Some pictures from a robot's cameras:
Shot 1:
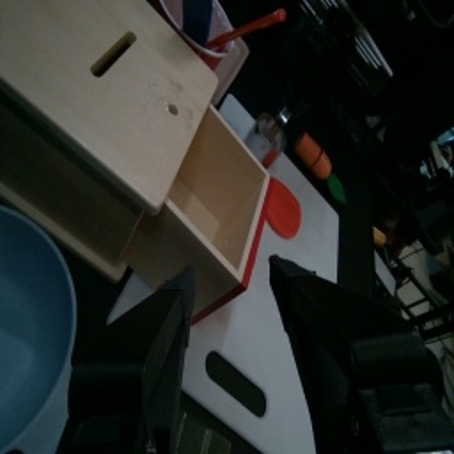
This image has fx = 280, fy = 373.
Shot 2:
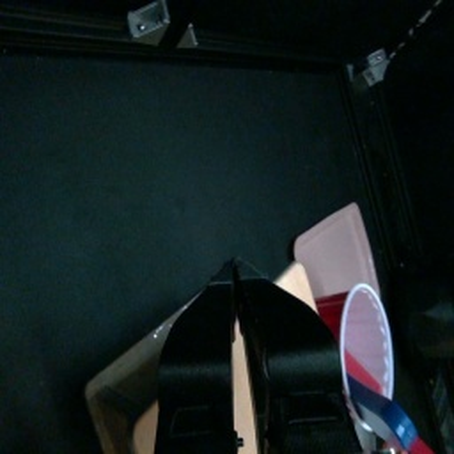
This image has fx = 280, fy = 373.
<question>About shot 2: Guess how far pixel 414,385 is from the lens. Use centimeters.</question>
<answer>59.0 cm</answer>
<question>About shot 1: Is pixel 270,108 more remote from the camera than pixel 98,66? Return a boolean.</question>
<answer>true</answer>
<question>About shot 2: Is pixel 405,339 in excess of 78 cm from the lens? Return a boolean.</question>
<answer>false</answer>
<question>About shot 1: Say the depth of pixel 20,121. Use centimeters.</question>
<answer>19.8 cm</answer>
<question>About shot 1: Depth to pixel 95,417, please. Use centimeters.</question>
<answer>6.1 cm</answer>
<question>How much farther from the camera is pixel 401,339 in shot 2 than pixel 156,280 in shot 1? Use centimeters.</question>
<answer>25.8 cm</answer>
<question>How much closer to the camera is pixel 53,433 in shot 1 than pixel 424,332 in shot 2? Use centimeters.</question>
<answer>29.3 cm</answer>
